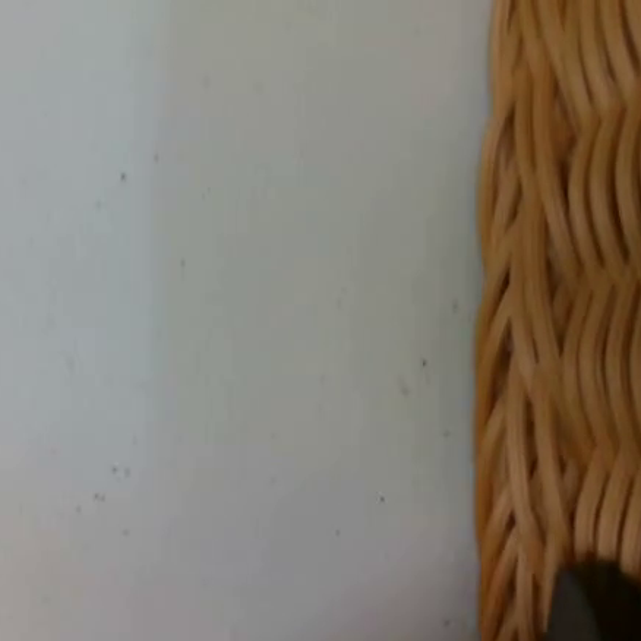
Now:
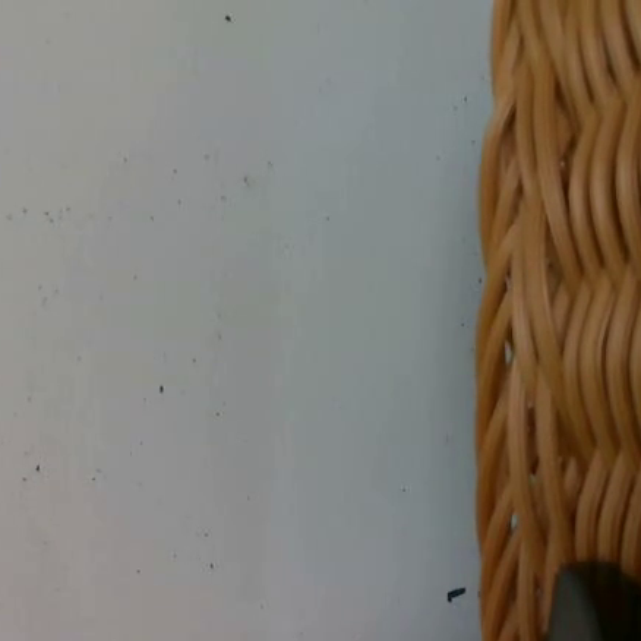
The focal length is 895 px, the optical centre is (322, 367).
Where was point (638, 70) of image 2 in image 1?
moved
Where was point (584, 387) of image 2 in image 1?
moved
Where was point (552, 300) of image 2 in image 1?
moved
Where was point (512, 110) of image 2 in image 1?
moved
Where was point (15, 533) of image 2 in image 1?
out of view
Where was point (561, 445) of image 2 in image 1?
moved
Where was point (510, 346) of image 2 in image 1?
moved
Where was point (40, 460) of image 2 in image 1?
out of view
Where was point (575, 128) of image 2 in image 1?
moved
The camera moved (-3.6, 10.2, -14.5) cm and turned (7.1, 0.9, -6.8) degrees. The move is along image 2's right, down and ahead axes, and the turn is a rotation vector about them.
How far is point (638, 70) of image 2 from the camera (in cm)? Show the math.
Match in image 1: it moved, so can't triangulate
Depth by eye ≈ 12.7 cm
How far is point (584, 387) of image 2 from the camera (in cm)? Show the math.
Match in image 1: it moved, so can't triangulate
Depth by eye ≈ 13.1 cm
